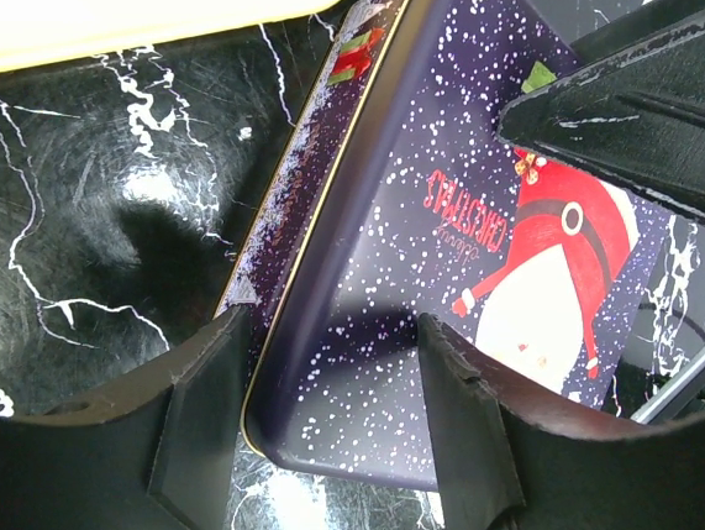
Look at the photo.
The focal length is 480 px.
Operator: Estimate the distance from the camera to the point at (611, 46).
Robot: Its depth is about 19.4 centimetres.
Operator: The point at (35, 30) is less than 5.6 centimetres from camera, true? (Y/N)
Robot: N.
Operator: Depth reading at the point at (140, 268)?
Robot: Roughly 16.8 centimetres from the viewpoint.
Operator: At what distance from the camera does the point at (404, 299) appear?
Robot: I'd say 14.7 centimetres.
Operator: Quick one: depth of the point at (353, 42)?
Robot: Somewhere near 17.0 centimetres.
